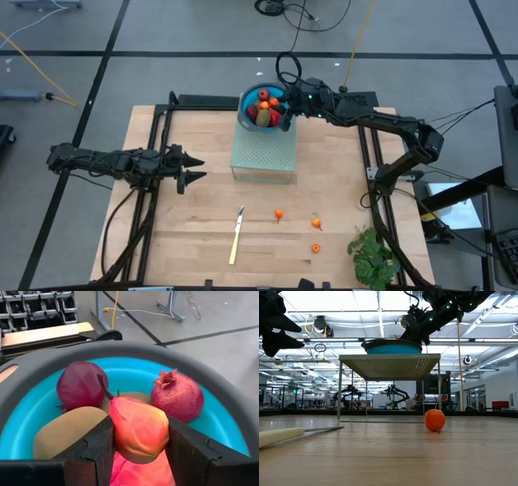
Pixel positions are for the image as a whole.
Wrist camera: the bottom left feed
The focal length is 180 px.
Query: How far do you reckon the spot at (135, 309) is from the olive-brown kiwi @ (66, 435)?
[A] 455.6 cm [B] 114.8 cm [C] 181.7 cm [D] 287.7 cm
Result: D
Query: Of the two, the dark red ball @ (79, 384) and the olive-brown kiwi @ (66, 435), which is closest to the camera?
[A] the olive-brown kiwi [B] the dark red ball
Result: A
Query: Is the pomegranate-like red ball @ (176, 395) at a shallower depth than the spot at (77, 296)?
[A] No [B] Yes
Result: B
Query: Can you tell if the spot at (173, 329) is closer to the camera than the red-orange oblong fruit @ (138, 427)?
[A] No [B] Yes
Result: A
